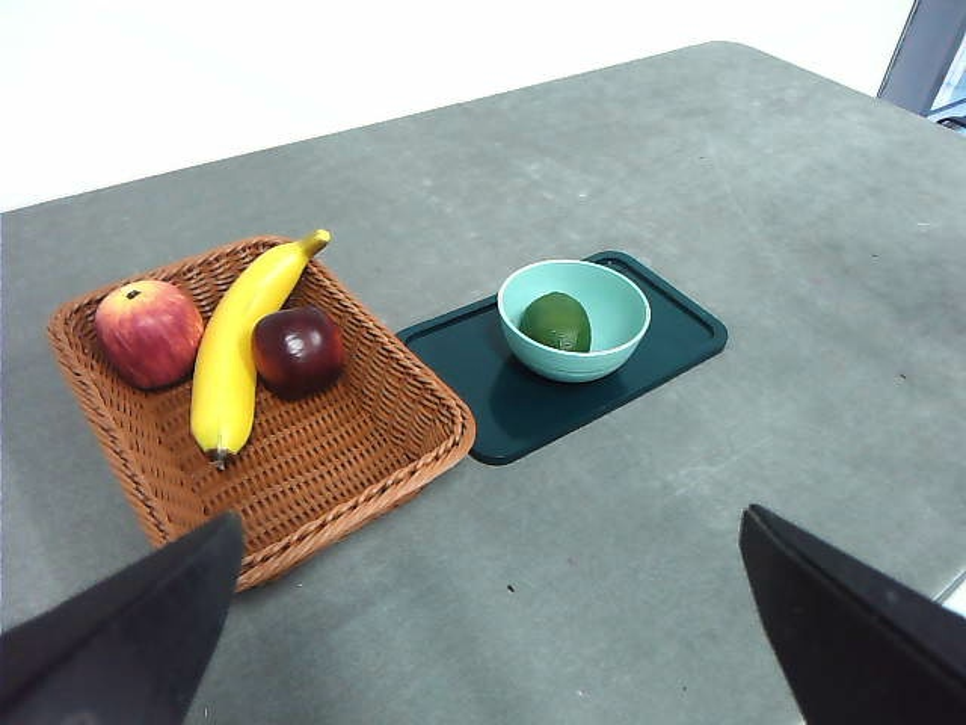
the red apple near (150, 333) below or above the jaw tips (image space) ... above
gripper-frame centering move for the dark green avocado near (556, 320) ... 0.05m to the right, then 0.09m down
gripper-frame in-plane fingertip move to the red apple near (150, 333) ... 0.24m to the left, then 0.08m down
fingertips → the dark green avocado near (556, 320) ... 0.43m
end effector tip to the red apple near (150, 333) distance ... 0.43m
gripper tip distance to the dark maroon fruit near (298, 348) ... 0.39m
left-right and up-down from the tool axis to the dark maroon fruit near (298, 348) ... 0.14m to the left, then 0.09m down
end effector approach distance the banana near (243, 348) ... 0.37m
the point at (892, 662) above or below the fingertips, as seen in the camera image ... below
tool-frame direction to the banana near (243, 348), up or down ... down
